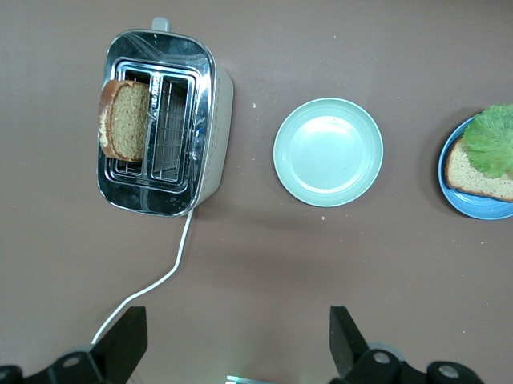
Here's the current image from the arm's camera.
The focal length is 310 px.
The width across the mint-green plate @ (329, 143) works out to 197 mm.
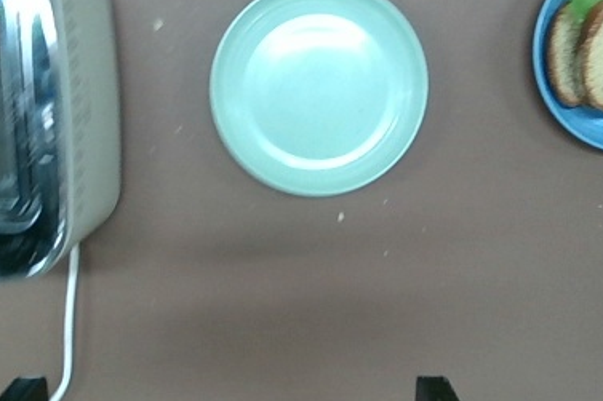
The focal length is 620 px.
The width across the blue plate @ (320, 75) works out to 200 mm.
